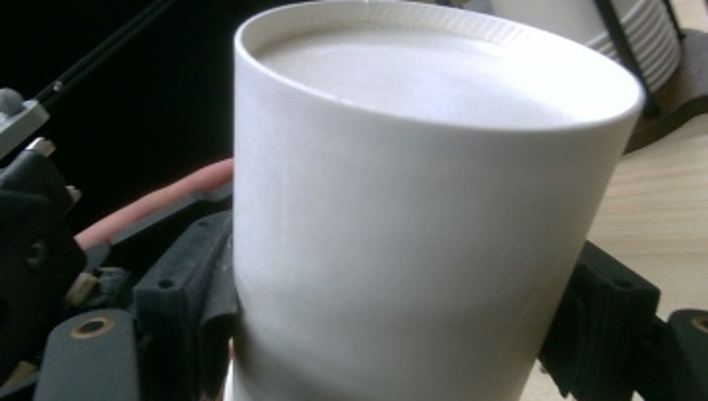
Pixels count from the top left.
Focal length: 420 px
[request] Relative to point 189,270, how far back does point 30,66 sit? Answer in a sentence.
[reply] The depth of point 30,66 minus the depth of point 189,270 comes out to 42.7 inches.
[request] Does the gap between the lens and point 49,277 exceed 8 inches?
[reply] No
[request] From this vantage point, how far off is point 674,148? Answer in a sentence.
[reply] By my estimate, point 674,148 is 8.6 inches from the camera.
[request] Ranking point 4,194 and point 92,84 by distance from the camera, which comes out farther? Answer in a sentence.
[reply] Of point 4,194 and point 92,84, the more distant from the viewpoint is point 92,84.
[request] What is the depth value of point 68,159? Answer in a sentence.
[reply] The range from the camera to point 68,159 is 48.6 inches.
